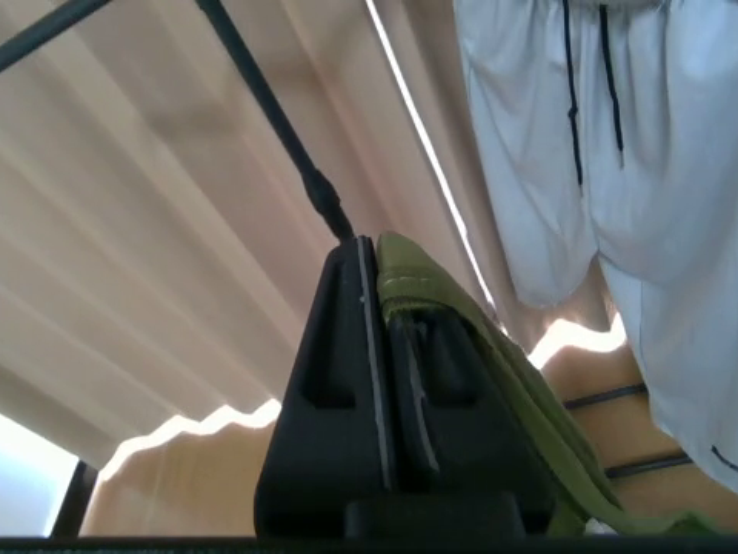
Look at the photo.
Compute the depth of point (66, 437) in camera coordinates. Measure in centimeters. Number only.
143.6
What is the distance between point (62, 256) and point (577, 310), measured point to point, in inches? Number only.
43.8
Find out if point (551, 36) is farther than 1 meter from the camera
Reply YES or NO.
NO
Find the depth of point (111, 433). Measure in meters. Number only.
1.548
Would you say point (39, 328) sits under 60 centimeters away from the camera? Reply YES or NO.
NO
